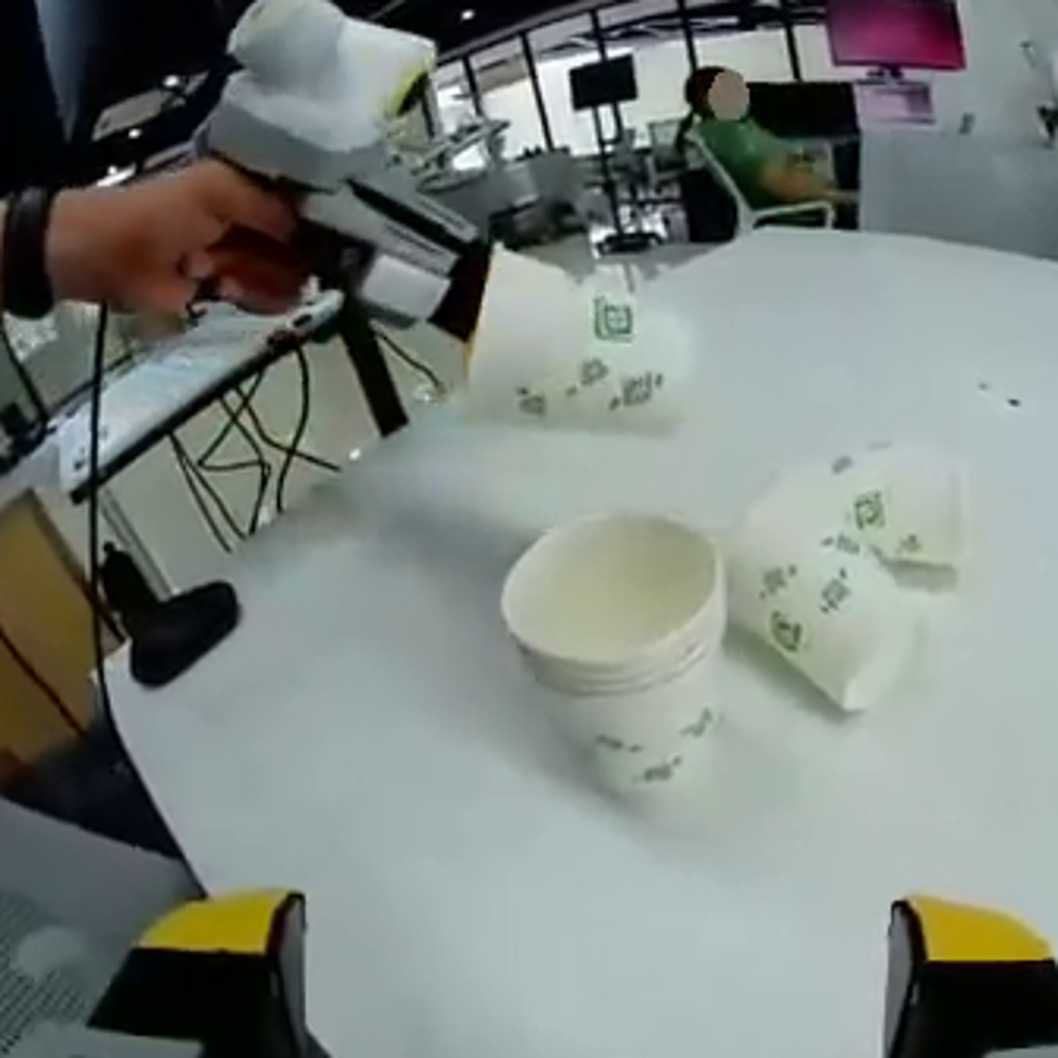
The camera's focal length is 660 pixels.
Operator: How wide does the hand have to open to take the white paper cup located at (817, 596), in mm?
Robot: Approximately 60 mm.
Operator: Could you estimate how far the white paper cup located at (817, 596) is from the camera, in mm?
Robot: Approximately 260 mm.
